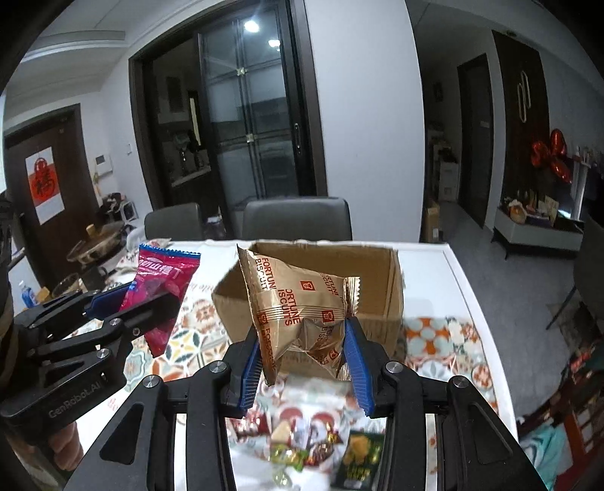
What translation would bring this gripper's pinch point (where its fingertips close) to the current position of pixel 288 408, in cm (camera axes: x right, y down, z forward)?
(-2.6, 17.3, 15.3)

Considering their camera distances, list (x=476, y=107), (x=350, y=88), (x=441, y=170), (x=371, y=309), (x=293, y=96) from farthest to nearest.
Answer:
(x=441, y=170)
(x=476, y=107)
(x=293, y=96)
(x=350, y=88)
(x=371, y=309)

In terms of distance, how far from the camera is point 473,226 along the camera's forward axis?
7.297 ft

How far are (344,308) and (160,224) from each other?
1.07 m

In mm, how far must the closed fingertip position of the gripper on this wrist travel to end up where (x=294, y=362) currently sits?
207

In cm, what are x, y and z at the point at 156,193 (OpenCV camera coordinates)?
(-133.5, -59.8, 171.6)

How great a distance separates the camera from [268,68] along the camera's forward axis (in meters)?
1.10

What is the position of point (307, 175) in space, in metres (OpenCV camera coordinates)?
(0.015, -0.550, 1.436)

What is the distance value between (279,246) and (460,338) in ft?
1.18

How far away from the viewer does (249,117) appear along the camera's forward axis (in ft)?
4.29

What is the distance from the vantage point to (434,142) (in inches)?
115.22

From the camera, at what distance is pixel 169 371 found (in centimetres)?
33.9

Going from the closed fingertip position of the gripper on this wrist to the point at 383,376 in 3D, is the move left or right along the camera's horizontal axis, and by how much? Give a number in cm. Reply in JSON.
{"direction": "right", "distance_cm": 2.6}

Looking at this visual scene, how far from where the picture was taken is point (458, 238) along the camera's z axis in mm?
2035

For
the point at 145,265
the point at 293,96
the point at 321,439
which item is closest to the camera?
the point at 145,265

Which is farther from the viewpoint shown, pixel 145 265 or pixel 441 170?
pixel 441 170

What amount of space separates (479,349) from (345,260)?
0.29 m

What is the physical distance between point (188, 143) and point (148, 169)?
1426 millimetres

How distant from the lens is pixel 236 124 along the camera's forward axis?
4.429 ft

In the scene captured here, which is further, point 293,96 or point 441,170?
point 441,170

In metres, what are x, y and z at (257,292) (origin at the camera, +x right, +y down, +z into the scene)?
(-0.022, 0.015, 0.103)

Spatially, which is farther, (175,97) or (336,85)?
(175,97)

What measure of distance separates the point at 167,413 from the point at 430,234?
159.1 cm

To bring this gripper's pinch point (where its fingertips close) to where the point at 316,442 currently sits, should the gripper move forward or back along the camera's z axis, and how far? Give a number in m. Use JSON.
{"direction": "forward", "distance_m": 0.096}

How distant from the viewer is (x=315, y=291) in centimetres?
11.1

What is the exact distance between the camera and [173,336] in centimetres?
41.7

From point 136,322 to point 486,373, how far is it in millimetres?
443
